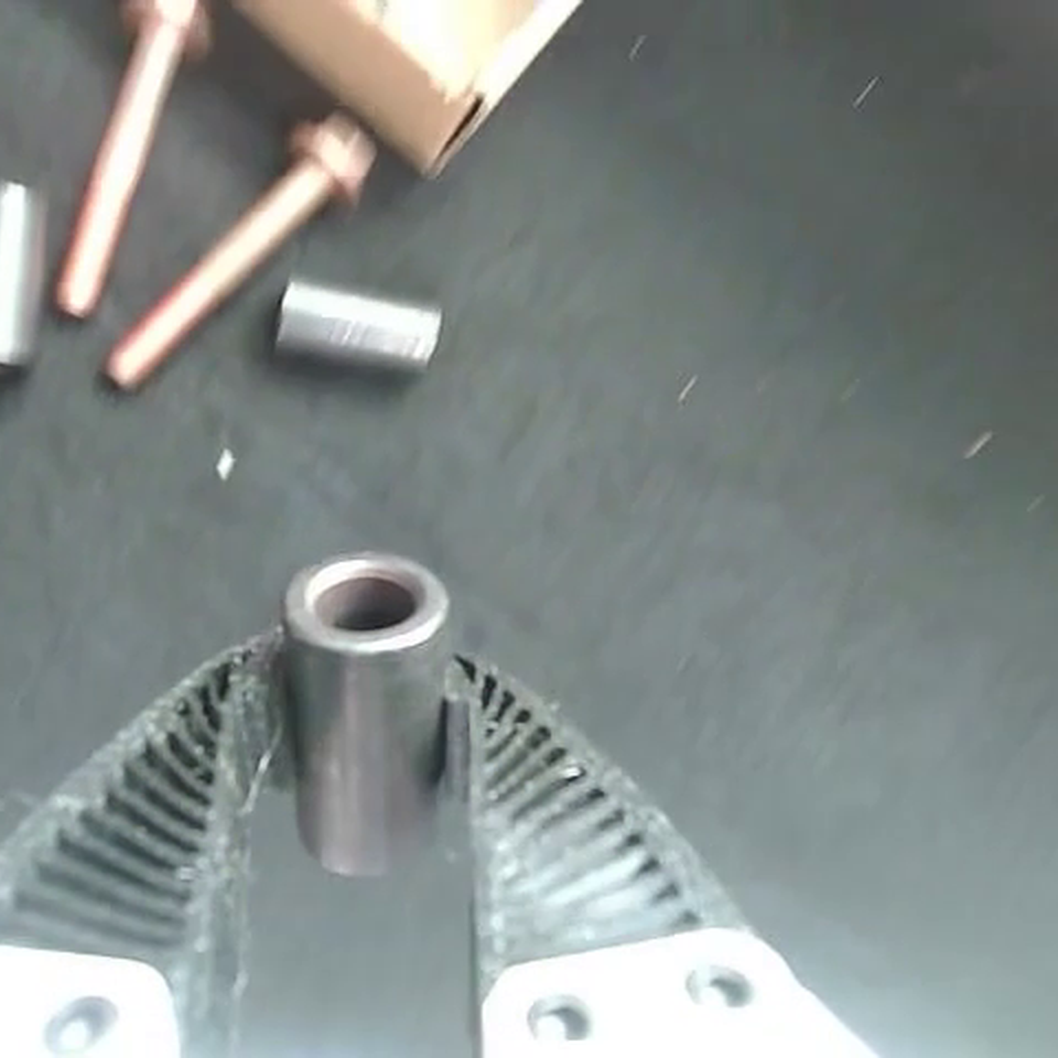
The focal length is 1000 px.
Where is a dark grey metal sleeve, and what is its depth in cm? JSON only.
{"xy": [364, 750], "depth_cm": 11.6}
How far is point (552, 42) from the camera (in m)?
0.269
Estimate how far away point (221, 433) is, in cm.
23.5
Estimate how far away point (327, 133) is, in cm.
23.3
